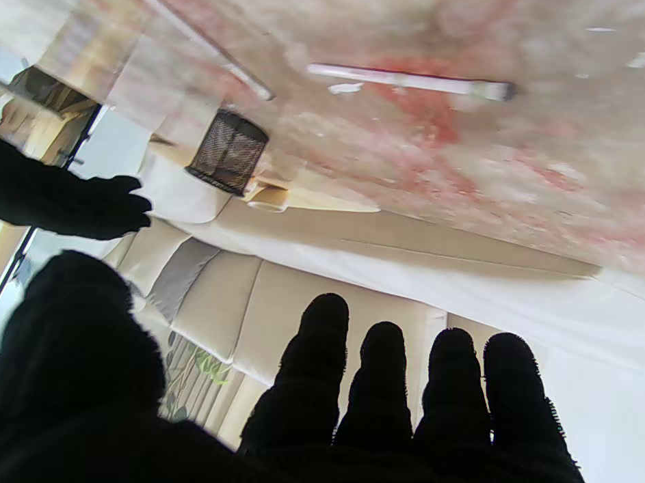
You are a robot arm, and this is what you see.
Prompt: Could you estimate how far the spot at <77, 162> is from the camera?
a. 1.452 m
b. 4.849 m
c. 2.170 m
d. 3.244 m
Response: a. 1.452 m

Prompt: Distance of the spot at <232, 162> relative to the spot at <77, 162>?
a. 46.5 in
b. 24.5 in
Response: a. 46.5 in

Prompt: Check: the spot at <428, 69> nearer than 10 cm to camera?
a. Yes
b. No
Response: b. No

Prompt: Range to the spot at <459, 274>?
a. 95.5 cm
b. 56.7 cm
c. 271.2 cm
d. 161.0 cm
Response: b. 56.7 cm

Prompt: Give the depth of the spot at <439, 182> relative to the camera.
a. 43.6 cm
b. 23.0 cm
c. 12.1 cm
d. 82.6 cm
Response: a. 43.6 cm

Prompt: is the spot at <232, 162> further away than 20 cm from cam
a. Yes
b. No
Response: a. Yes

